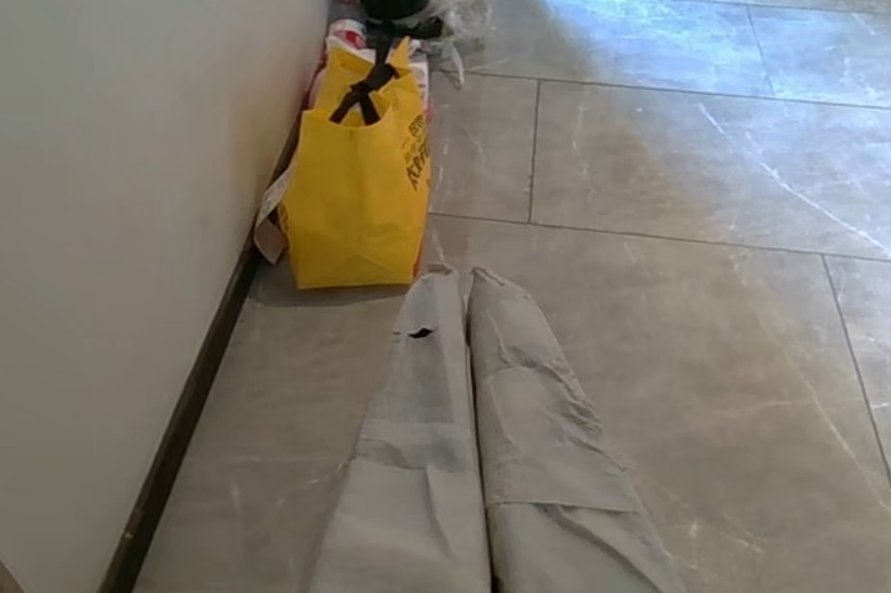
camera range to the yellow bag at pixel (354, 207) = 95.8 cm.
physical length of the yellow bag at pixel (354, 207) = 30.3 cm.
